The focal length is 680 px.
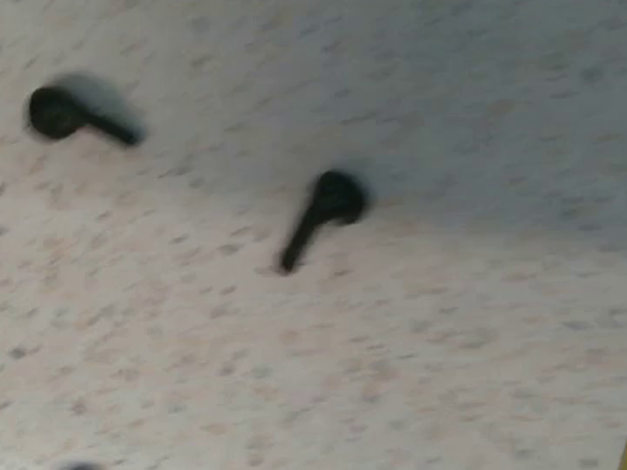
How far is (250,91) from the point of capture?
19.3cm

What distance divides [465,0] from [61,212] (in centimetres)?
13.0

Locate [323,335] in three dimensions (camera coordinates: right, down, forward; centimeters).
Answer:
(0.2, 2.8, 19.3)

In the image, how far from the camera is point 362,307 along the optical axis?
0.192 metres

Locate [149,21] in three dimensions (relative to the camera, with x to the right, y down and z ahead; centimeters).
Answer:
(-4.8, -6.2, 19.4)

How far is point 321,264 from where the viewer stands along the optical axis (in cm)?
19.2

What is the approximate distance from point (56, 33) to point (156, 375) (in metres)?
0.105

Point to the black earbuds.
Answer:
(317, 215)

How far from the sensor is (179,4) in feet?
0.634

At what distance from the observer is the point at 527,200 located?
19.0 cm

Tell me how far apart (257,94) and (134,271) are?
0.204 feet

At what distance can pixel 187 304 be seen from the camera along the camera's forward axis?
19.4cm

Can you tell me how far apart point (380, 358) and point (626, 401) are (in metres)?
0.067

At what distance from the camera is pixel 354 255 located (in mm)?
192

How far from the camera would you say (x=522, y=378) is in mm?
191
